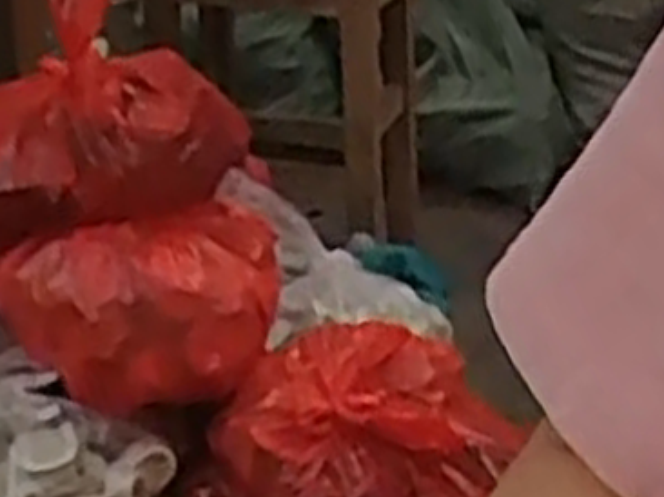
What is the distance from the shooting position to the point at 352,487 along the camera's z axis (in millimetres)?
1050

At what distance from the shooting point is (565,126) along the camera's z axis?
2.80 meters

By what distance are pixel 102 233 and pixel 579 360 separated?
2.704ft

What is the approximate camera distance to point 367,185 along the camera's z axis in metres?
2.17

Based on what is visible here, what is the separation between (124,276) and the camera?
3.464 ft

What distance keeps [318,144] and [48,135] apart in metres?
1.01

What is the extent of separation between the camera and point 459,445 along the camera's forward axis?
112.9 centimetres

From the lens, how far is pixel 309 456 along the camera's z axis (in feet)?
3.45

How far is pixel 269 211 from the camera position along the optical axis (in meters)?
1.27

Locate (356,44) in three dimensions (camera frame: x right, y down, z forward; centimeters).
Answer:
(3.3, -27.1, 194.4)

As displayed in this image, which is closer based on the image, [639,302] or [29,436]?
[639,302]

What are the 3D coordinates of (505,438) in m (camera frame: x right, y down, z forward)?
(0.147, 0.161, 1.215)

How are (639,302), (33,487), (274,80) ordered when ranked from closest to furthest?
1. (639,302)
2. (33,487)
3. (274,80)

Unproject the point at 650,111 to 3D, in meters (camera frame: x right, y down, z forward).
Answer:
(0.067, -0.029, 0.301)

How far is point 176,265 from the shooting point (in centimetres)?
109.8

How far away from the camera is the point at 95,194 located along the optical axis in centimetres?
110.8

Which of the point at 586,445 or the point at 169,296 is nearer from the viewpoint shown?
the point at 586,445

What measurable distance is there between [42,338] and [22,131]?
171mm

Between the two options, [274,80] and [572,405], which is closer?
[572,405]

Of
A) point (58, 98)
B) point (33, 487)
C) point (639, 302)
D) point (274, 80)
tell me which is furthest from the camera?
point (274, 80)

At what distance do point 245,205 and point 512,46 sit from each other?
1680mm

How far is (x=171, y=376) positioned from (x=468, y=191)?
1612mm

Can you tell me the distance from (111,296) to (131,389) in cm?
7.2
